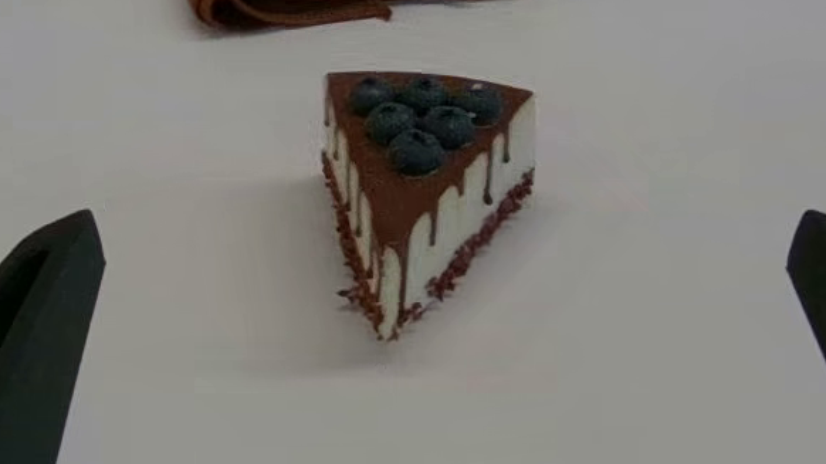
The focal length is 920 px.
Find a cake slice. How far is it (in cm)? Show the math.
Pixel: (429, 135)
Edge pixels: (428, 75), (428, 300)
Span in pixels = 300 - 75 = 225 px
True span ≈ 7.2 cm
Depth = focal length * true span / span in pixels = 920 * 7.2 / 225 = 29.4 cm
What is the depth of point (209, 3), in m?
0.413
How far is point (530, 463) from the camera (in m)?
0.240
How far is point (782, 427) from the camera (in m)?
0.250
